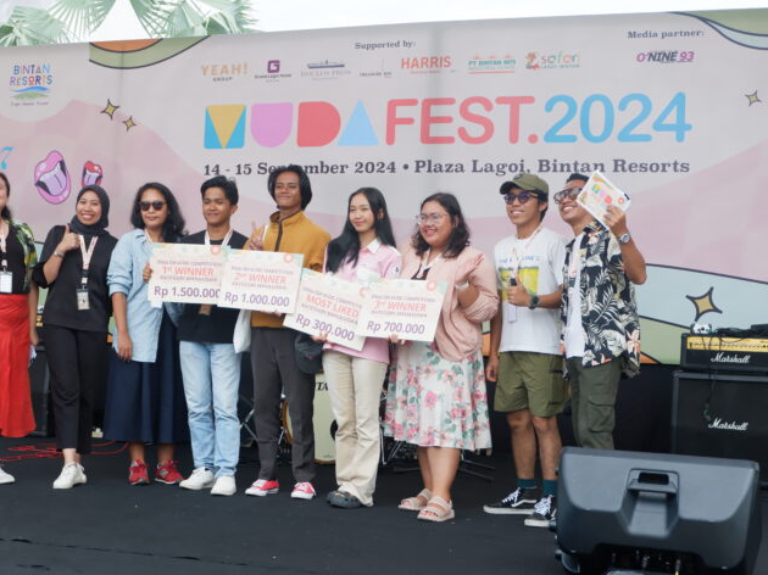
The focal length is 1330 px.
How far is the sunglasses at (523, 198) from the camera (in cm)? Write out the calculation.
Endpoints: (503, 199), (538, 196)
Physical span ≈ 17.2 cm
Apparent span = √((538 - 503)² + (199 - 196)²) = 35 px
Distance from the camera = focal length · physical span / apparent span = 1330 · 17.2 / 35 = 653.6 cm
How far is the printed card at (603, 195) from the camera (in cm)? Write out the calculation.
Endpoints: (588, 177), (627, 210)
Physical span ≈ 24.0 cm
Apparent span = √((627 - 588)² + (210 - 177)²) = 51 px
Distance from the camera = focal length · physical span / apparent span = 1330 · 24.0 / 51 = 625.9 cm
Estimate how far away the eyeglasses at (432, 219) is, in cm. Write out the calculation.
Endpoints: (416, 219), (443, 218)
Physical span ≈ 13.4 cm
Apparent span = √((443 - 416)² + (219 - 218)²) = 27 px
Distance from the camera = focal length · physical span / apparent span = 1330 · 13.4 / 27 = 660.1 cm
